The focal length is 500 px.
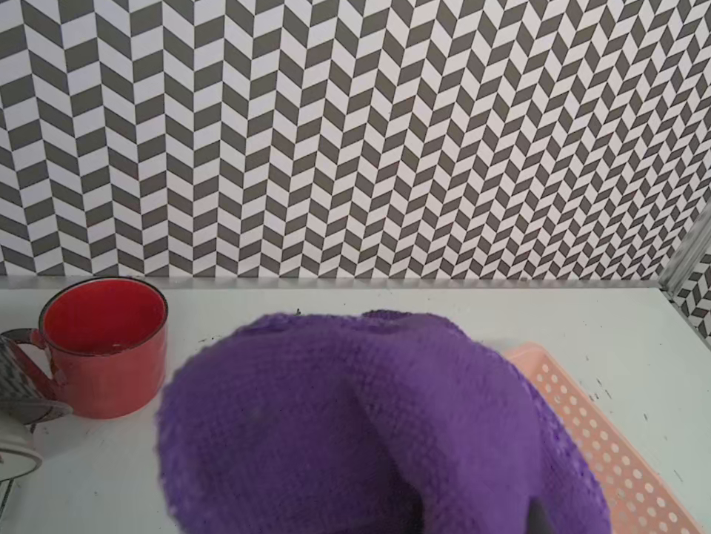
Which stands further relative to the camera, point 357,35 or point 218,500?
point 357,35

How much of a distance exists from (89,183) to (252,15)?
9.55 inches

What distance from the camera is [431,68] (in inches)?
21.15

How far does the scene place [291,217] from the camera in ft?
2.093

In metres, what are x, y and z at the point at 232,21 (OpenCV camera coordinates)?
(-0.116, -0.222, 0.475)

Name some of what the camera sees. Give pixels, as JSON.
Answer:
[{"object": "purple knitted cloth", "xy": [342, 452]}]

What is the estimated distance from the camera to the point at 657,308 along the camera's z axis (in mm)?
842

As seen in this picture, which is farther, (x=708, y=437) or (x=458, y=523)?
(x=708, y=437)

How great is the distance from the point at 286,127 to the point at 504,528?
1.727 feet

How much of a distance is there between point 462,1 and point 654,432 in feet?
1.873

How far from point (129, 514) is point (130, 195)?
294 millimetres

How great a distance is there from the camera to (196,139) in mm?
548

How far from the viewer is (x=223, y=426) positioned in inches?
3.22

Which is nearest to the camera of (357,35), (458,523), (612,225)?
(458,523)

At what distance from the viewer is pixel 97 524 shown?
1.467 ft

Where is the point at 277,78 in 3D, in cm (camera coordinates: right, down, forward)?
(-7.9, -18.6, 51.8)

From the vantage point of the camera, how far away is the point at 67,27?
45.6cm

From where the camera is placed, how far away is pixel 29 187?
0.545 metres
